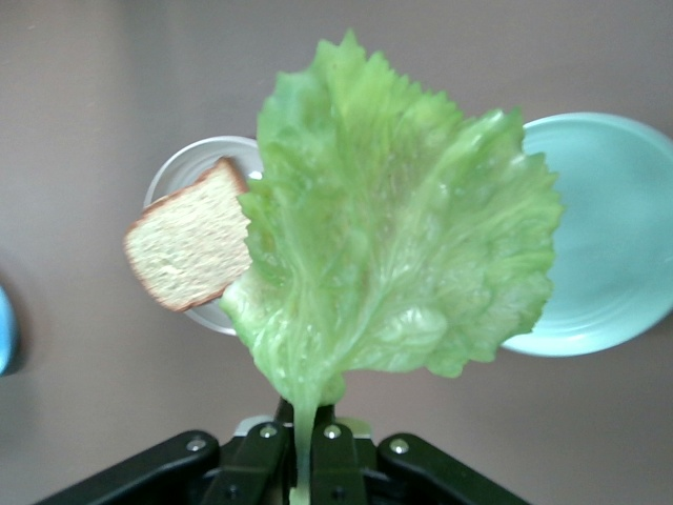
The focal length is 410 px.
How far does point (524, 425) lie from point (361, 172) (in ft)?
1.273

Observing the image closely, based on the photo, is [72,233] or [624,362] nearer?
[624,362]

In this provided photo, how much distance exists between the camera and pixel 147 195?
0.399m

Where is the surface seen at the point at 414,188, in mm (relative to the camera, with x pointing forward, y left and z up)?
(120, -22, 19)

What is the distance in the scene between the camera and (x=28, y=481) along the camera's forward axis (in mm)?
621

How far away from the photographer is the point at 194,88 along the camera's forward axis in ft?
1.266

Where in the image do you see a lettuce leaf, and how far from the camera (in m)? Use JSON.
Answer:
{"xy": [388, 231], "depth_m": 0.121}

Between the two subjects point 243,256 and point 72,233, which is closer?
point 243,256

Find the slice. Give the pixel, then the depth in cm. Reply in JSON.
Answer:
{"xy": [189, 246], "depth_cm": 38.1}

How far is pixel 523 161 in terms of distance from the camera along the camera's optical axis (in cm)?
12.4

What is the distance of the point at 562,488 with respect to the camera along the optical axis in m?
0.411

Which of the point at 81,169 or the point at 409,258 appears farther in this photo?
the point at 81,169

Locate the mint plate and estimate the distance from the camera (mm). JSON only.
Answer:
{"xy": [621, 242], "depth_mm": 329}

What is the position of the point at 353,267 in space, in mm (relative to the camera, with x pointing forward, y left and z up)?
(121, -4, -4)

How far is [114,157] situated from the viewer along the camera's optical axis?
42.8 cm

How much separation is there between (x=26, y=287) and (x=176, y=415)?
24.9 cm

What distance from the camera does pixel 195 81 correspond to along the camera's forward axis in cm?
38.4

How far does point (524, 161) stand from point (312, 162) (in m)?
0.065

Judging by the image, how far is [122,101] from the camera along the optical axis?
408 millimetres

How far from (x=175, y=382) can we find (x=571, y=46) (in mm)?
526
